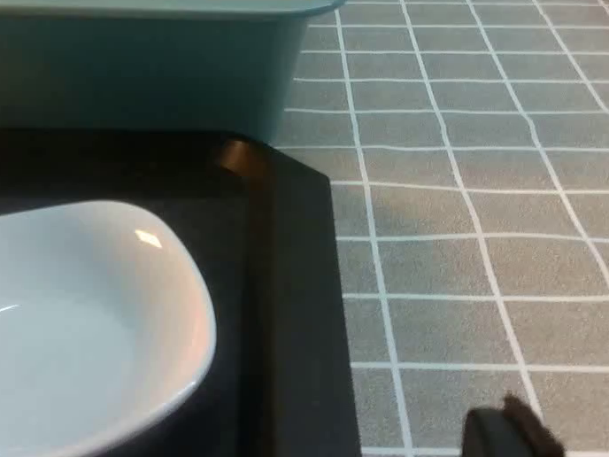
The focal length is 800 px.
In the comparison between the plate at x=15, y=337 and the spot at x=150, y=34, the closer to the camera is the plate at x=15, y=337.
The offset in depth of the grey table at x=537, y=214 relative to the spot at x=413, y=385 is 3.7 in.
The scene depth at the spot at x=545, y=220 is 15.4 in.
The spot at x=88, y=355 and the plate at x=15, y=337 sit about 1.2 in from each other.
From where the picture was taken, the spot at x=79, y=120 is about 16.2 in away.
Comparing how far the spot at x=152, y=151 and the spot at x=88, y=355 are from the camera, the farther is the spot at x=152, y=151.
The spot at x=20, y=88 appears at a camera distance of 15.5 in.
